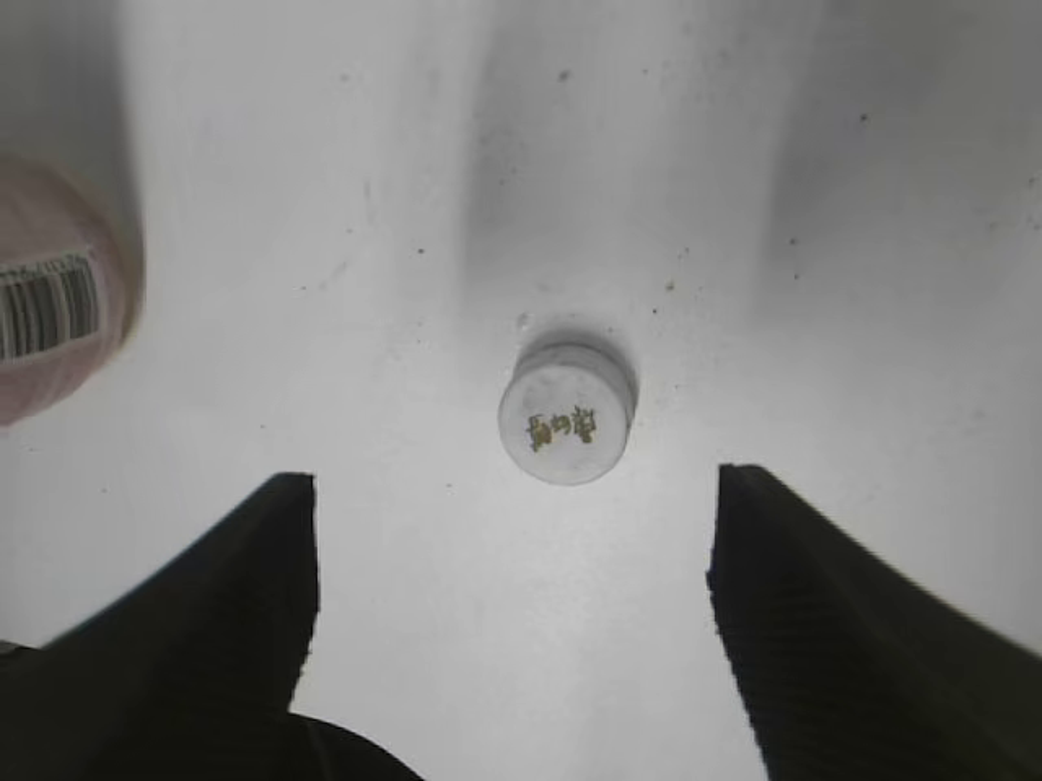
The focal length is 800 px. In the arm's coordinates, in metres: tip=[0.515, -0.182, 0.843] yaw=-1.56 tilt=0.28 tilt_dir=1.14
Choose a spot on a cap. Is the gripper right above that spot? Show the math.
Cap: at (565, 420)
Going straight down, the gripper lands at: (577, 405)
Offset right in the picture: about -0.002 m
Offset up in the picture: about -0.004 m
Picture right, in the arm's axes = (cos(yaw), sin(yaw)) = (cos(-1.56), sin(-1.56)) = (0.011, -1.000)
Picture up, in the arm's axes = (-sin(yaw), cos(yaw)) = (1.000, 0.011)
Move = offset right * picture right + offset up * picture up = -0.002 * (0.011, -1.000) + (-0.004) * (1.000, 0.011) = (-0.004, 0.002) m
New position = tip + move = (0.515, -0.182) + (-0.004, 0.002) = (0.511, -0.180) m
Length of the move = sqrt((-0.004)^2 + 0.002^2) = 0.004 m
Lined up (within 0.02 m)? 0.004 < 0.02, so yes
